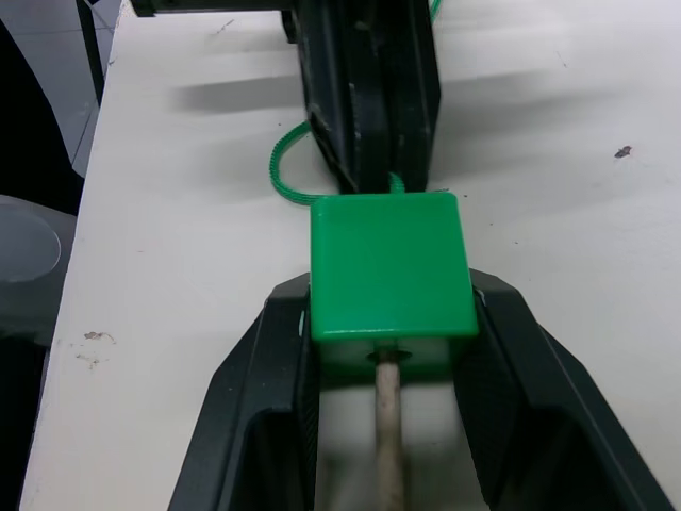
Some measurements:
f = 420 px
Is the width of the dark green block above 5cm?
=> no
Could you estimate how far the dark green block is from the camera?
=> about 7.5cm
